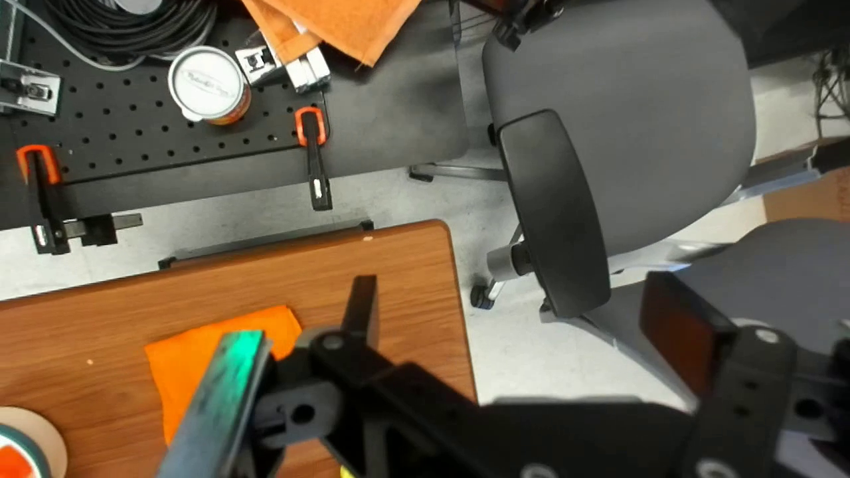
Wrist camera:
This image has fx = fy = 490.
What's the overall length of the chair armrest? Use mm. Return JSON.
=> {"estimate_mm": 239}
Give me the range from the camera to the black clamp-edged bench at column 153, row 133. Use mm. Return JSON.
=> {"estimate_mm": 501}
Give an estimate of the distance between the chair armrest at column 554, row 212 and the black clamp-edged bench. Use mm. Return JSON.
=> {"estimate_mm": 435}
